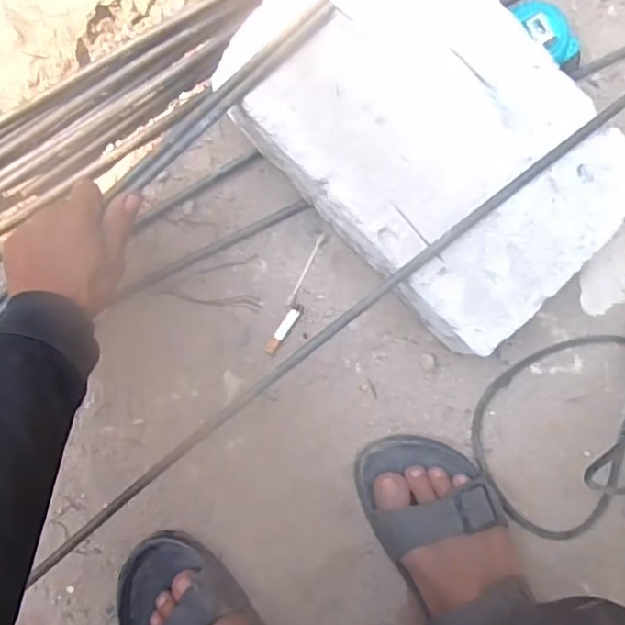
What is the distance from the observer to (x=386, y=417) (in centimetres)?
55.3

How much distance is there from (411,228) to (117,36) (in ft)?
1.089

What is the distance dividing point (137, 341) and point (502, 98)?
1.234ft

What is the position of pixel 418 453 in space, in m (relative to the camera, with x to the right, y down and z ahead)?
(0.096, 0.129, 0.534)

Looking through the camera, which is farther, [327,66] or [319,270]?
[319,270]

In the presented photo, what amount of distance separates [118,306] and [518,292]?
1.147 ft

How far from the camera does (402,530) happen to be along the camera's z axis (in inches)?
20.05

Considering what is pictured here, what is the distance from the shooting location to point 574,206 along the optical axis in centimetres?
46.8

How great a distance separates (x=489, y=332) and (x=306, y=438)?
195mm

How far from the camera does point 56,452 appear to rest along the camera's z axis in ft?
1.164

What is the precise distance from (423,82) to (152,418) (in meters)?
0.376

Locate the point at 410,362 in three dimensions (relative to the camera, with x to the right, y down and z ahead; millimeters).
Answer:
(92, 47, 556)

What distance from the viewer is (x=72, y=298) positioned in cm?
40.3

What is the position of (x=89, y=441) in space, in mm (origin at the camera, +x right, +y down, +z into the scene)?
(-213, 124, 546)

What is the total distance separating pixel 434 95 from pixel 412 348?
0.728ft

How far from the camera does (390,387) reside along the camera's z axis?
0.556 metres

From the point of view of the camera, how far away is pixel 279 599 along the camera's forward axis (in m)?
0.531

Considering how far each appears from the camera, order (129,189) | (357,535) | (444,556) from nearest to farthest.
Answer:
1. (129,189)
2. (444,556)
3. (357,535)

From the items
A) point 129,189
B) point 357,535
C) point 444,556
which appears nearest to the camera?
point 129,189

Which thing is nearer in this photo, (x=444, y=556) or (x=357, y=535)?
(x=444, y=556)

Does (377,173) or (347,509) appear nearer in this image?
(377,173)

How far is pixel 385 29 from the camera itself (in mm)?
460

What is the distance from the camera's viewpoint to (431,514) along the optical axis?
0.506 meters
